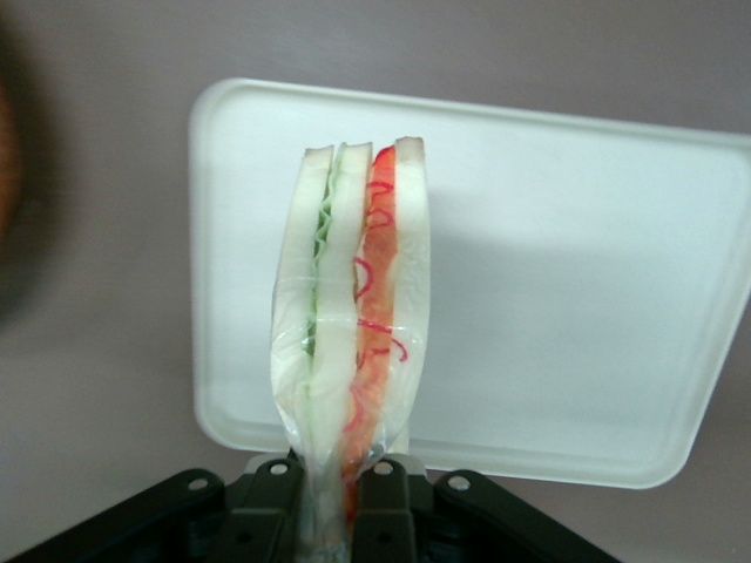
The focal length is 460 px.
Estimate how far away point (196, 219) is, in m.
0.31
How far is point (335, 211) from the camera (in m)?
0.14
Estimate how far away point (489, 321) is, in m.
0.33
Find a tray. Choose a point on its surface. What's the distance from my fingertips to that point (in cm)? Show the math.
Where the fingertips would meet: at (344, 433), depth ≈ 16.3 cm
Tray: at (590, 239), depth ≈ 30.8 cm
Forward = object depth − fingertip depth = 30.8 − 16.3 = 14.5 cm
Right of the fingertips ≈ 15.6 cm
Down from the fingertips ≈ -8.5 cm
Distance = √(forward² + right² + down²) = √(14.5² + 15.6² + (-8.5)²) = 22.9 cm
